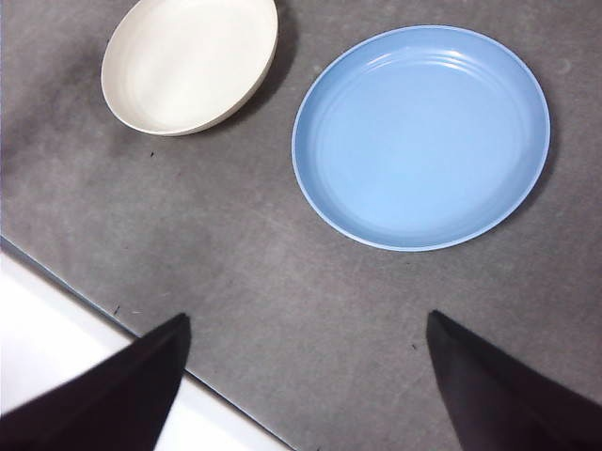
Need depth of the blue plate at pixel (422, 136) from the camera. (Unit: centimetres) ~36.2 cm
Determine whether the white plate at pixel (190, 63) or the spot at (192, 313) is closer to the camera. the spot at (192, 313)
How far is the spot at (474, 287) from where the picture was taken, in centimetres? ~31.7 cm
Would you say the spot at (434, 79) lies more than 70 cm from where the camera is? no
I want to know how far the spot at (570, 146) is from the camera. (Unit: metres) ~0.331 m
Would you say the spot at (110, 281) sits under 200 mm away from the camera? no
